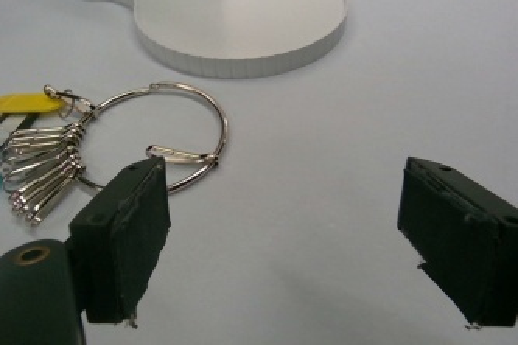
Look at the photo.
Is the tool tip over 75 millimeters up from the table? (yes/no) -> no
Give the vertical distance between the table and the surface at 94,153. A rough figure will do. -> 0 millimeters
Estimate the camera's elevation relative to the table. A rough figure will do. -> 147 millimeters
